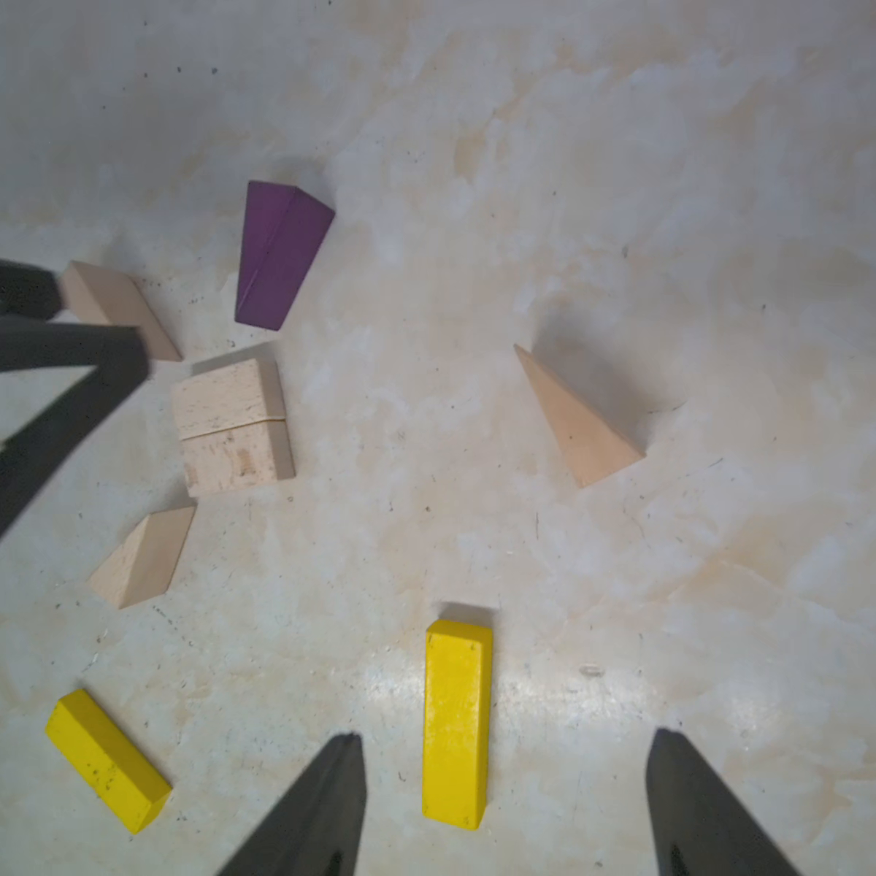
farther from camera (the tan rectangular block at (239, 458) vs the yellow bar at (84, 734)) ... yellow bar
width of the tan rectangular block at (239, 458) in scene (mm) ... 29
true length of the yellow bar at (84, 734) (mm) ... 95
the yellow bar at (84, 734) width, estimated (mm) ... 36
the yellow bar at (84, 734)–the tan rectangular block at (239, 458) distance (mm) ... 220
